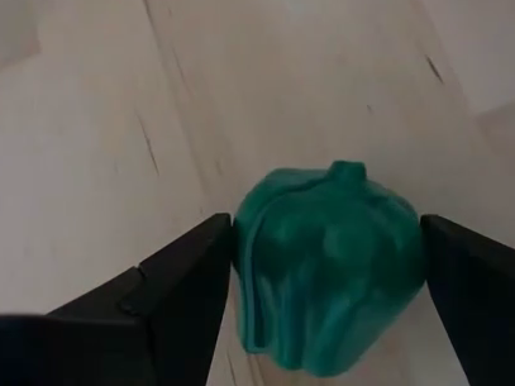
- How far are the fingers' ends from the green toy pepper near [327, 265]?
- 0.014 metres
